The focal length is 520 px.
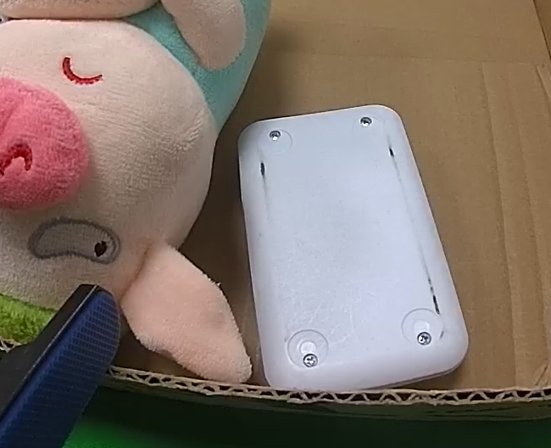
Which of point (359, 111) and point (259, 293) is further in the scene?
point (359, 111)

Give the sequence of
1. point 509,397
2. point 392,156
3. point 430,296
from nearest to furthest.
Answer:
point 509,397, point 430,296, point 392,156

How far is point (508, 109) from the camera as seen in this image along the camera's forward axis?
0.225 m

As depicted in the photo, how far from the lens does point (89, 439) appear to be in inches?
6.23

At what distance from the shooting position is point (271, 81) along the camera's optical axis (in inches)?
9.58

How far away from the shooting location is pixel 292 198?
0.621 ft

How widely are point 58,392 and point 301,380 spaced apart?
84 millimetres

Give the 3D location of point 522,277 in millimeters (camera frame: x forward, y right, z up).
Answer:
(185, 94, -23)

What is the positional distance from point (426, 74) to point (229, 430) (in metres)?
0.184

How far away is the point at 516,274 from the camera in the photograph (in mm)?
186

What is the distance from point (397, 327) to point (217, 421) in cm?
6.6

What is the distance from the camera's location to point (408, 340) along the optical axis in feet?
0.520

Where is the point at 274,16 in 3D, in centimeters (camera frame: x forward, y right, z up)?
(26.9, -0.2, 11.3)

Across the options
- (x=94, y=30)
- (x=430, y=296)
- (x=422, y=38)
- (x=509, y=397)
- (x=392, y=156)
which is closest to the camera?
(x=509, y=397)

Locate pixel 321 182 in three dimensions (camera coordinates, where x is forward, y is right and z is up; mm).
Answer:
(192, 17, 15)

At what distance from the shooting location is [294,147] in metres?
0.201

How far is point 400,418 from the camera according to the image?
0.155 meters

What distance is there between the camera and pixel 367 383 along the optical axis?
0.156 metres

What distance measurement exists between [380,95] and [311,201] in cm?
7.9

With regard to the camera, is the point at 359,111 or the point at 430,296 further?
the point at 359,111

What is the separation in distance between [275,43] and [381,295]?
152 mm

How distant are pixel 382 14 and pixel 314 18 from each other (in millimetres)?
38

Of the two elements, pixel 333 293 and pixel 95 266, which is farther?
pixel 333 293
